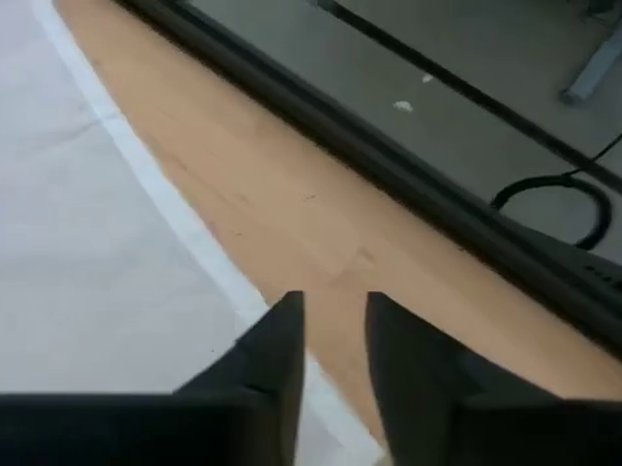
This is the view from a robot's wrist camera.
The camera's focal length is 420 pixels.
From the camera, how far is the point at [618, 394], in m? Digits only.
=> 0.211
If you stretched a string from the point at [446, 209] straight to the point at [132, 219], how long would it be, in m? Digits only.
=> 0.166
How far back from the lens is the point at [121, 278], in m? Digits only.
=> 0.199
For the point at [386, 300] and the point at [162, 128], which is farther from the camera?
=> point at [162, 128]
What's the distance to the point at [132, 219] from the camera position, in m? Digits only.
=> 0.213
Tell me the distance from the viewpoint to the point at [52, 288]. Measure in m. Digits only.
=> 0.192
